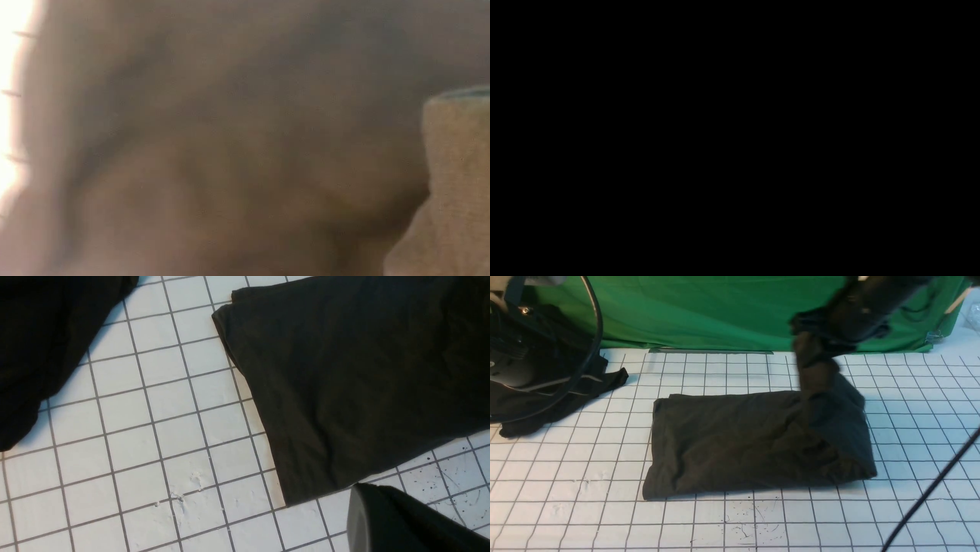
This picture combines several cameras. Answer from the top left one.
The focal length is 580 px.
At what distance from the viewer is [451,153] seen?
4.29 inches

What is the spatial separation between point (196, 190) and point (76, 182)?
0.067 metres

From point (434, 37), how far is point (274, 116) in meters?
0.084

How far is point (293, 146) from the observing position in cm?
28.7

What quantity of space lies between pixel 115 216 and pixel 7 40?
114mm

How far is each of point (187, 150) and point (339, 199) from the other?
3.17 inches

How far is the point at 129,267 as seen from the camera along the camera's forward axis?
11.83 inches

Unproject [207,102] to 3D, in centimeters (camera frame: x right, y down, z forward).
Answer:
(-1.9, -1.8, 30.0)

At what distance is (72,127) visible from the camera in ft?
1.018

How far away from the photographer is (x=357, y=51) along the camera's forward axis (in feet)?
0.948

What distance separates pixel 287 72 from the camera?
0.293 meters

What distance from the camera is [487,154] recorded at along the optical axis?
10.2 centimetres

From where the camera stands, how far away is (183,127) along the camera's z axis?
30.1 cm

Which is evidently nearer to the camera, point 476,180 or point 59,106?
point 476,180

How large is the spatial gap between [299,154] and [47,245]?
14.4 centimetres

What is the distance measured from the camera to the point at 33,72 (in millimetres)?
317

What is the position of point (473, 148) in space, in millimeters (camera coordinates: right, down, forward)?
(40, 2, 105)

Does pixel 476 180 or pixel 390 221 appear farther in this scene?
pixel 390 221

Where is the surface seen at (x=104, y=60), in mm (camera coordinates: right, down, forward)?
(-75, -41, 310)

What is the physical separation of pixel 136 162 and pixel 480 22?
0.180m
